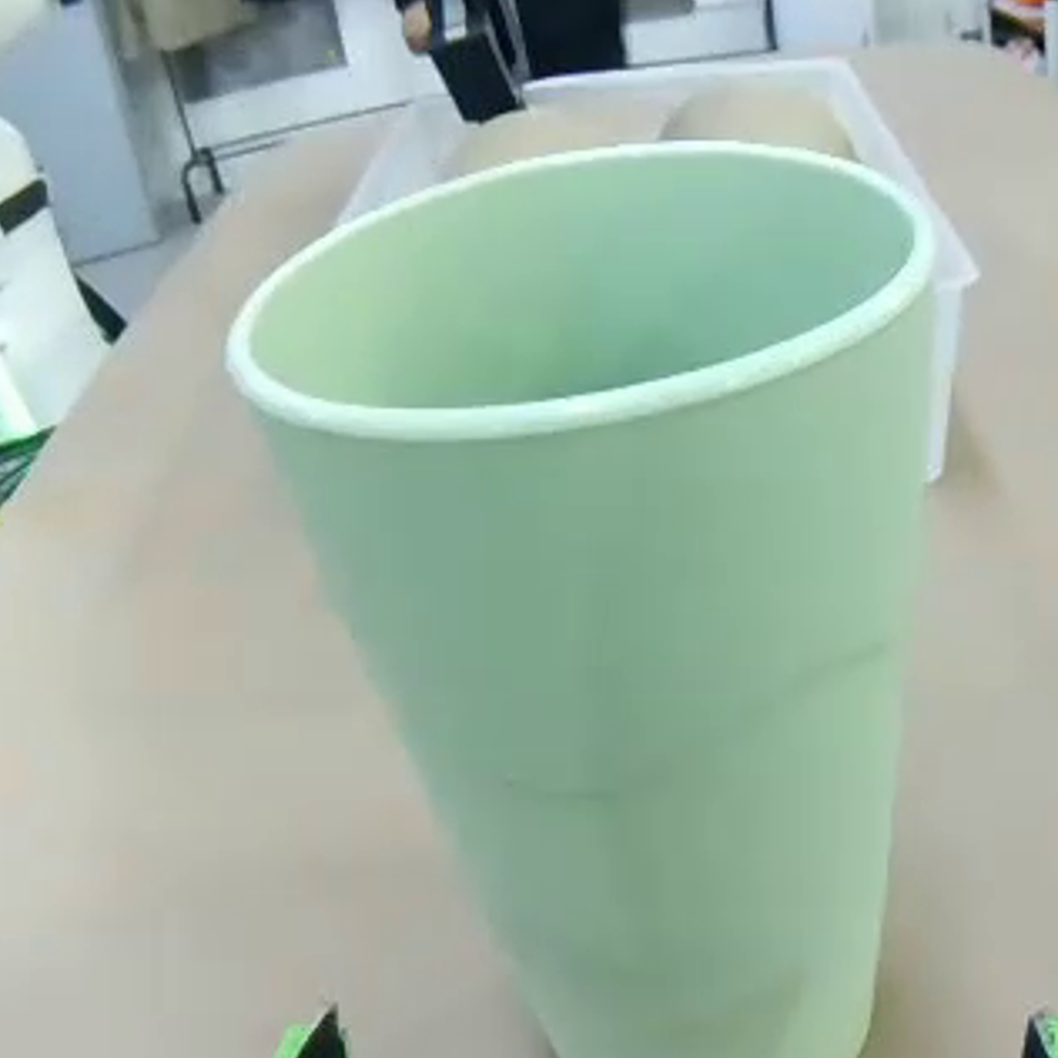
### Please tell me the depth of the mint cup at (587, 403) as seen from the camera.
11.0 centimeters.

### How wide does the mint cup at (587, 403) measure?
7.0 centimeters.

